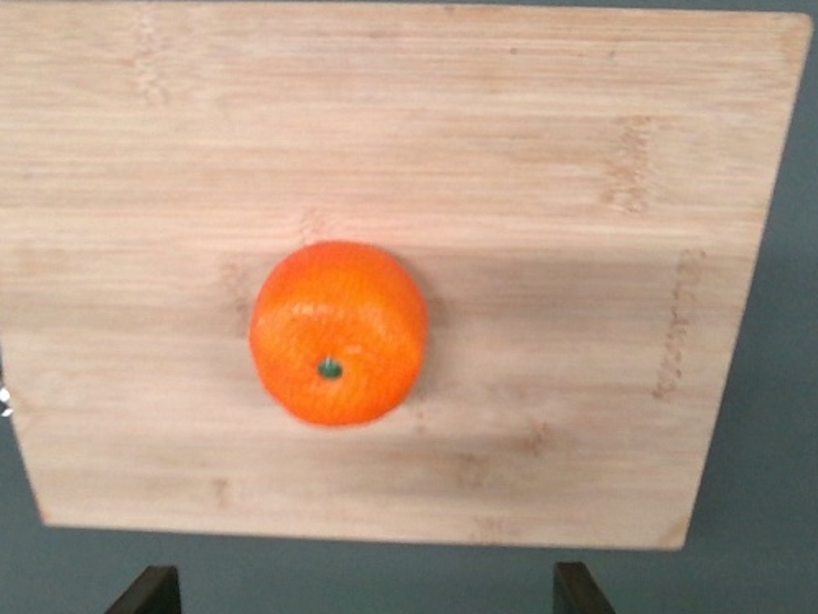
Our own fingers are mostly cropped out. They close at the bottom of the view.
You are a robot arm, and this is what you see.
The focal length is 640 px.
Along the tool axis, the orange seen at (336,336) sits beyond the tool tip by 6cm.
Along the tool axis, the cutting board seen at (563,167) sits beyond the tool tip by 9cm.
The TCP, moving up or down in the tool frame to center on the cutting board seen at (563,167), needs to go 13cm up.
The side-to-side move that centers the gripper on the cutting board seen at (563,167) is 7cm right.
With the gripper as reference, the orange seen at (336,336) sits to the left.
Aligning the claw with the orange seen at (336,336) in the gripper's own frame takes 1cm left and 7cm up.
